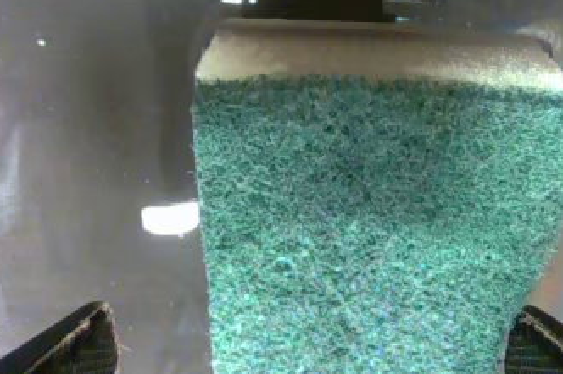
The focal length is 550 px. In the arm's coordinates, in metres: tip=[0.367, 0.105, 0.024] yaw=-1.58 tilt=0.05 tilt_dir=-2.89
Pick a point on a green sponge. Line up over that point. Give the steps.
Green sponge: at (390, 137)
Where the gripper would land: (307, 334)
Error right in the picture ≈ 0.012 m
Error up in the picture ≈ 0.039 m
Picture right, in the arm's axes = (cos(yaw), sin(yaw)) = (cos(-1.58), sin(-1.58)) = (-0.009, -1.000)
Picture up, in the arm's axes = (-sin(yaw), cos(yaw)) = (1.000, -0.009)
Move = error right × picture right + error up × picture up = 0.012 × (-0.009, -1.000) + 0.039 × (1.000, -0.009) = (0.039, -0.012) m
Goal = tip + move = (0.367, 0.105) + (0.039, -0.012) = (0.406, 0.093) m
Distance to move = √(0.039² + (-0.012)²) = 0.041 m
Lined up before moving (within 0.02 m)? 0.041 ≥ 0.02, so no
